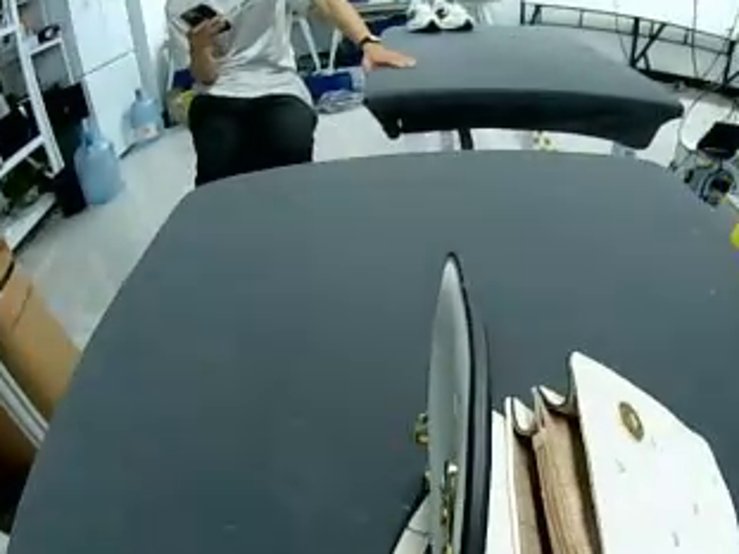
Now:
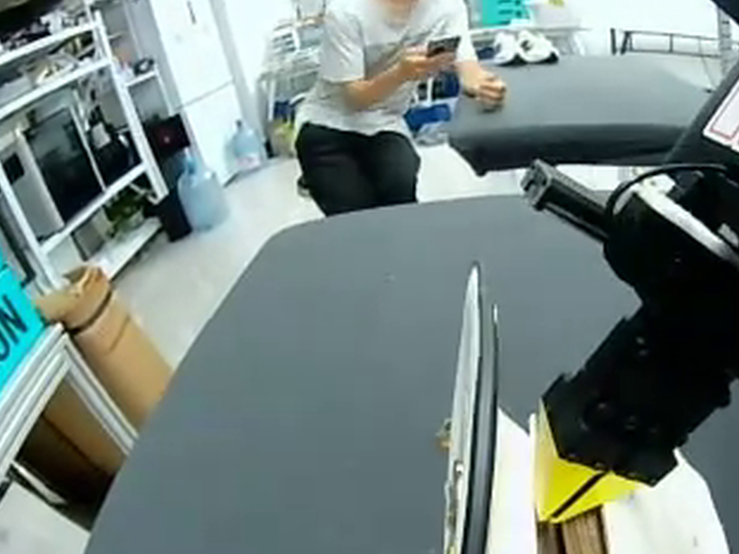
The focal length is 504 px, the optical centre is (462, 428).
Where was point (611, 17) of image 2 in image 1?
out of view
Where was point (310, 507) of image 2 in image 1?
[258, 474]
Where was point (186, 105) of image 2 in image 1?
[87, 74]
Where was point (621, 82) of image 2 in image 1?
[537, 51]
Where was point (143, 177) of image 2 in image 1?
[40, 149]
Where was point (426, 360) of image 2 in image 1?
[367, 314]
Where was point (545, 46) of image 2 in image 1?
[460, 14]
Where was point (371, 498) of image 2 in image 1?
[326, 459]
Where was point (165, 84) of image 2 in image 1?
[68, 52]
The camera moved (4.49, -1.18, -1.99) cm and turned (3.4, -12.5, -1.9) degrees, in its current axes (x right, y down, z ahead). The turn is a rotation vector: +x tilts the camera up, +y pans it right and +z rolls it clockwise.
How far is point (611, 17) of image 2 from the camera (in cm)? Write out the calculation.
Same point in image 1: out of view, so can't triangulate
Estimated depth ≈ 316.2 cm
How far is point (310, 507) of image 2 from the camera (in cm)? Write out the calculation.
Same point in image 1: (258, 474)
Lens distortion: too large to triangulate
Estimated depth ≈ 34.8 cm
